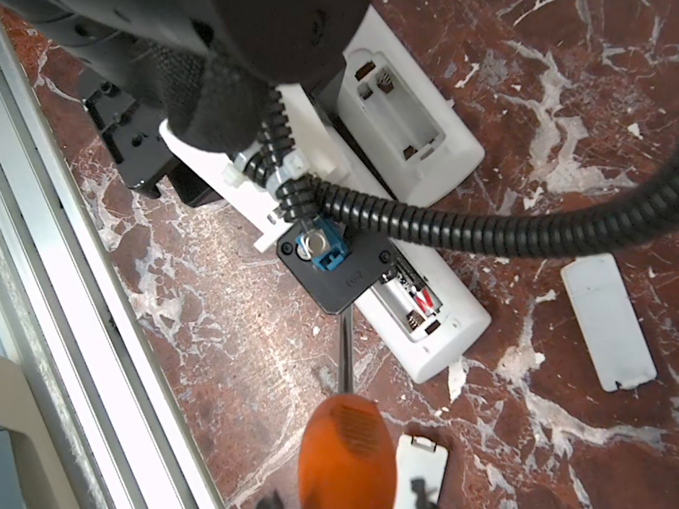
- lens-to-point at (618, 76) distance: 25 cm.
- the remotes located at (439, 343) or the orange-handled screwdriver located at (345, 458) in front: The orange-handled screwdriver.
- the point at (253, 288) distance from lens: 29 cm.
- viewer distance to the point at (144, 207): 31 cm.
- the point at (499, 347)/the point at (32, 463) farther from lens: The point at (32, 463).
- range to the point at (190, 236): 30 cm.
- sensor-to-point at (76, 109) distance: 33 cm.
